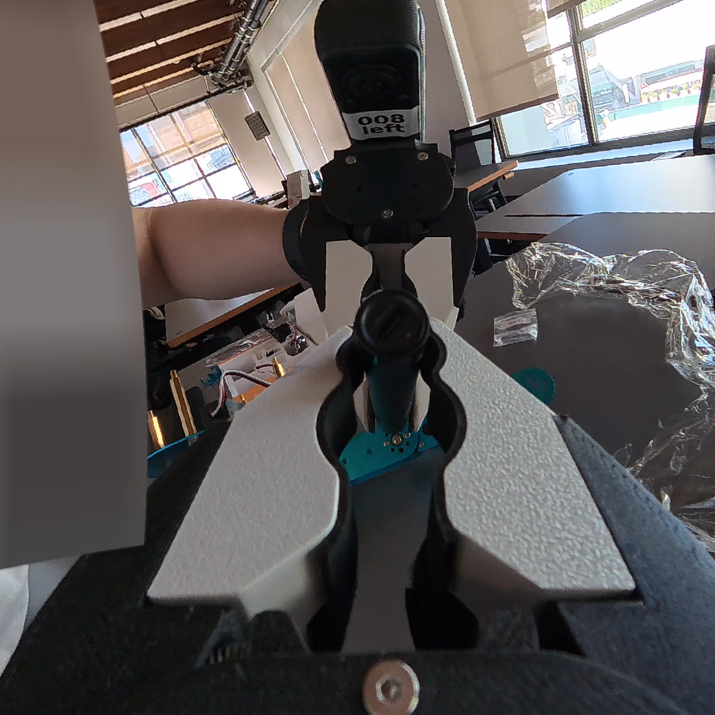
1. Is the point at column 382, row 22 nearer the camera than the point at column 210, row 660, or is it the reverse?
point at column 210, row 660
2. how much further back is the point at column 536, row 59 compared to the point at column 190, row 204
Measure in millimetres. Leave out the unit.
3475
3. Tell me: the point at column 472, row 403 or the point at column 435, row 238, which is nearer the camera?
point at column 472, row 403
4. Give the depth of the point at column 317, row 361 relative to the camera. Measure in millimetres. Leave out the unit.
114
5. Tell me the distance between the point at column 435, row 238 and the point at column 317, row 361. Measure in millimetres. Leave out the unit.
155
